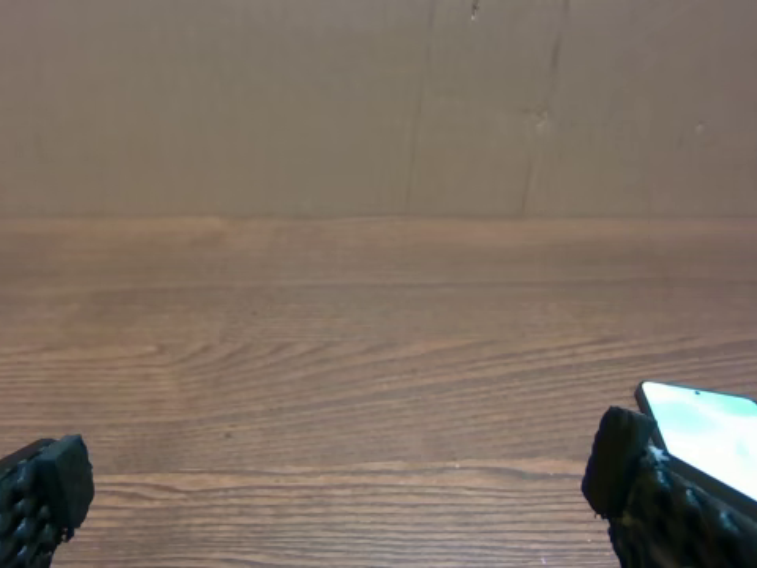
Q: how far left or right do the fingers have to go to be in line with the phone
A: 251 millimeters to the right.
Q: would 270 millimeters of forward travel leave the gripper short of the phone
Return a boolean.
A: False
